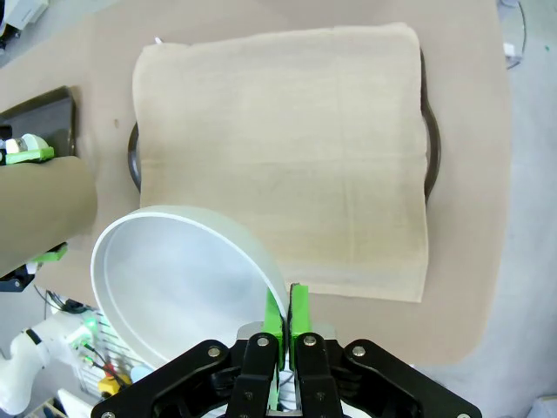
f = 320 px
Next, the distance between the pale bowl at [174, 278] and pixel [363, 345]. Answer in cm.
=> 11.1cm
So how far away from us is pixel [421, 253] in this picture? Answer in cm.
=> 35.5cm
What's the camera's distance to the pale bowl at [174, 278]? Answer in cm.
=> 16.9cm
Depth estimate for pixel [543, 282], please. Answer in cm.
=> 108.2cm
How do pixel [339, 265] and pixel [363, 345] compare, which is closer to the camera?
=> pixel [363, 345]
Now determine: pixel [336, 241] or pixel [539, 206], which is farther from the camera?
=> pixel [539, 206]
How far does pixel [490, 231] lie from the point of view of this shot? Answer in cm.
=> 35.0cm
How distant is pixel [336, 241] from pixel [543, 282]? Answer in cm.
=> 138.1cm
